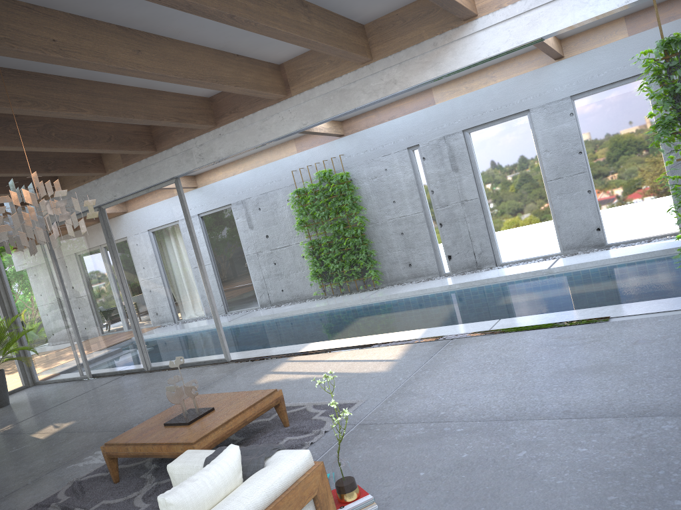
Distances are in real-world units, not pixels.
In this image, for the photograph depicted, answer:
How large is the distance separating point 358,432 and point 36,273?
8171mm

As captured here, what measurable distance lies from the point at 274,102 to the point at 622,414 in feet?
16.5

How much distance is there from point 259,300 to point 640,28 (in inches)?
355

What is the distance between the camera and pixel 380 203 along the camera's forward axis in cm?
1139

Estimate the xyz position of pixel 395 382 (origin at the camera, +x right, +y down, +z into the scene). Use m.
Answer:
(0.51, 1.19, 5.50)

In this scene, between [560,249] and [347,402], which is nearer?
[347,402]

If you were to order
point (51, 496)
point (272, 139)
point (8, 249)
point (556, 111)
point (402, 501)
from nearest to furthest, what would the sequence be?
point (402, 501), point (8, 249), point (51, 496), point (272, 139), point (556, 111)

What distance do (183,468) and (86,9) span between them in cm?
358

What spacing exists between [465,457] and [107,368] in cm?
801

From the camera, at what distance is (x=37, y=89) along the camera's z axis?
5.58 meters

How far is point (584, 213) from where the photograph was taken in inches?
375

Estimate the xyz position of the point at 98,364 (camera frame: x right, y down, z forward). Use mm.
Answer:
(-4167, 1886, 10166)

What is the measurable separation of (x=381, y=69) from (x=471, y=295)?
13.3ft

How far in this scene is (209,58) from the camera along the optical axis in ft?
19.3

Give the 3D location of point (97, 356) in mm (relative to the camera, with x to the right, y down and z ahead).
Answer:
(-4180, 1755, 10142)

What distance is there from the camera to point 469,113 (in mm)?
10160

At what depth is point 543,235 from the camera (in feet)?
32.8

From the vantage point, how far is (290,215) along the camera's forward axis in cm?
1255

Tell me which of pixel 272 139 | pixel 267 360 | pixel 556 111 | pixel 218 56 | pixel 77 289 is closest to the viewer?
pixel 218 56

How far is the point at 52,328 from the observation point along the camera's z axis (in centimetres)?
1053

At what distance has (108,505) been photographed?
438 cm

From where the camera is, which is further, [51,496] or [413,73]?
[413,73]

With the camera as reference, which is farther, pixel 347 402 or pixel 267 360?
pixel 267 360
